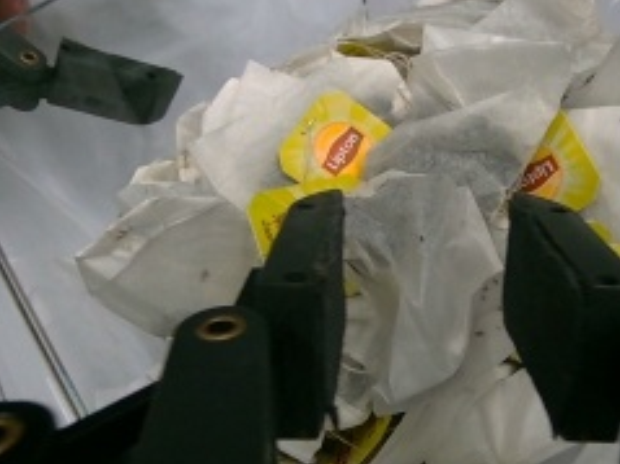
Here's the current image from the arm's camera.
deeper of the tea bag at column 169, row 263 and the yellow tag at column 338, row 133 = yellow tag
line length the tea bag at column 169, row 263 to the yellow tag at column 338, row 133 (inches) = 2
